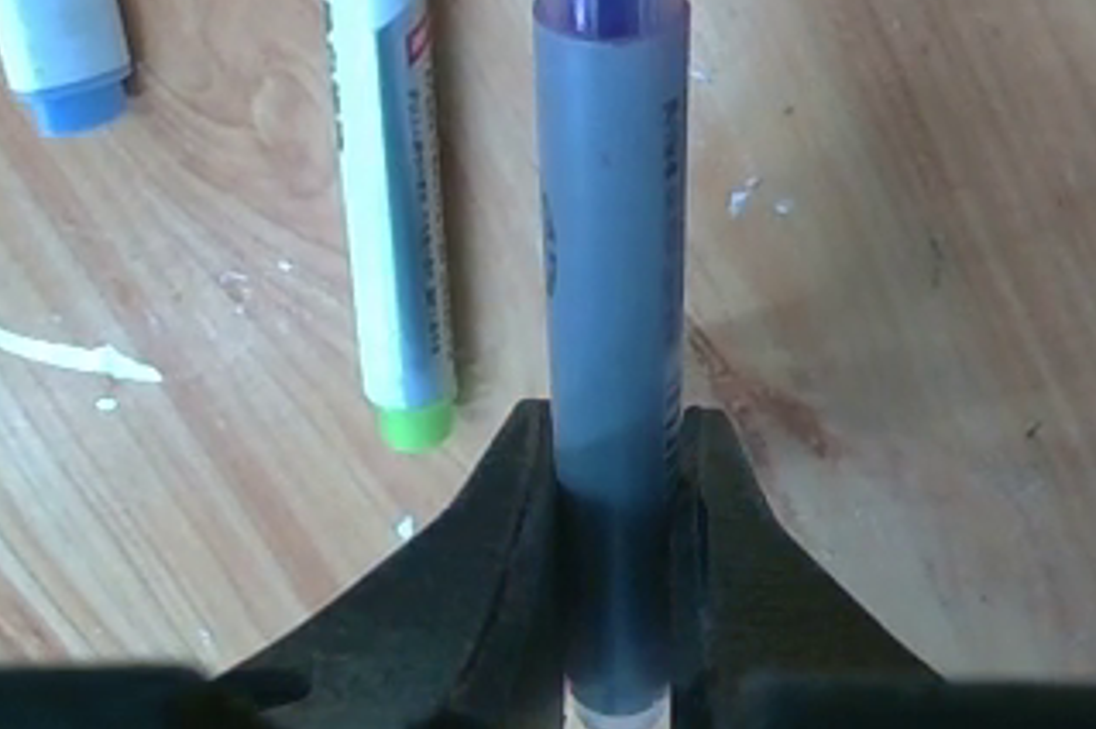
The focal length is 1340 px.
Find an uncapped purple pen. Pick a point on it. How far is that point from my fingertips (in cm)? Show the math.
Where the fingertips would meet: pixel (629, 443), depth ≈ 14.9 cm
Uncapped purple pen: pixel (613, 139), depth ≈ 9.4 cm
Forward = object depth − fingertip depth = 9.4 − 14.9 = -5.5 cm
Right of the fingertips ≈ 0.1 cm
Down from the fingertips ≈ -2.8 cm
Total distance = √(forward² + right² + down²) = √((-5.5)² + 0.1² + (-2.8)²) = 6.2 cm
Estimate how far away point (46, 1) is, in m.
0.144
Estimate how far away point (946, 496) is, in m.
0.154
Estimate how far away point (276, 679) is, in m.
0.075
